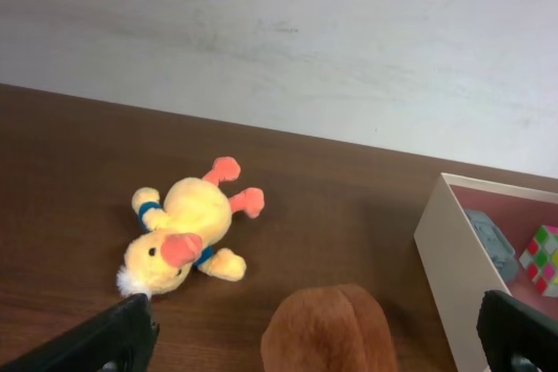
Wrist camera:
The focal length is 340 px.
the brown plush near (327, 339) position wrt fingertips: right 0.00 m, down 0.08 m and forward 0.06 m
